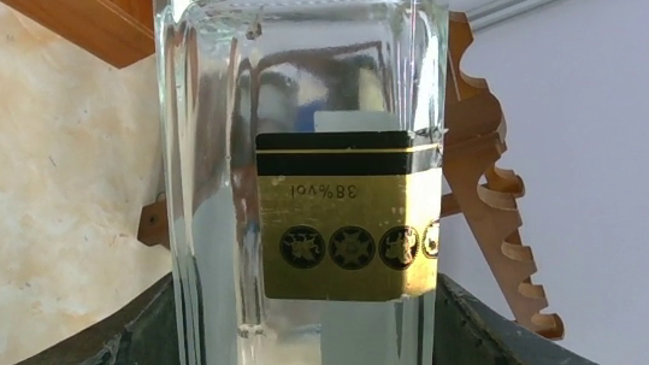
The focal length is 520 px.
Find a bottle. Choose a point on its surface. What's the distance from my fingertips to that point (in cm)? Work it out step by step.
Where the fingertips would meet: at (308, 283), depth ≈ 14.9 cm
Bottle: at (301, 10), depth ≈ 9.1 cm
Forward = object depth - fingertip depth = 9.1 - 14.9 = -5.8 cm
Right of the fingertips ≈ -0.1 cm
Down from the fingertips ≈ -5.5 cm
Total distance = √(forward² + right² + down²) = √((-5.8)² + (-0.1)² + (-5.5)²) = 8.0 cm
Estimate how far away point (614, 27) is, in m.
0.770
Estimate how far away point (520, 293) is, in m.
0.504
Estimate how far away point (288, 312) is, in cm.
10.9
